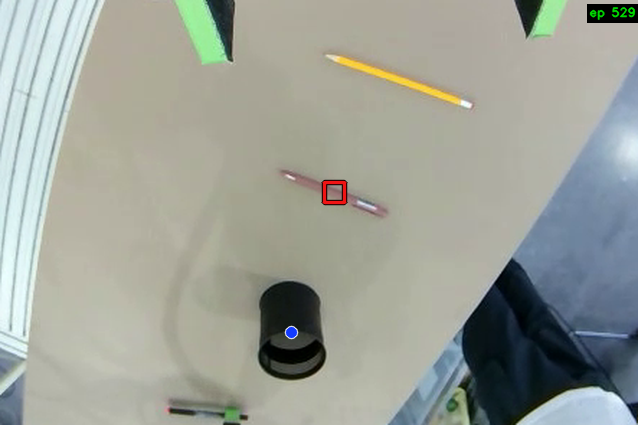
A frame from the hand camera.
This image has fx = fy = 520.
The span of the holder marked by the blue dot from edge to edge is 7.6 cm.
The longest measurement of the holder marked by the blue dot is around 12.7 cm.
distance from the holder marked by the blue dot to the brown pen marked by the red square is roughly 17.4 cm
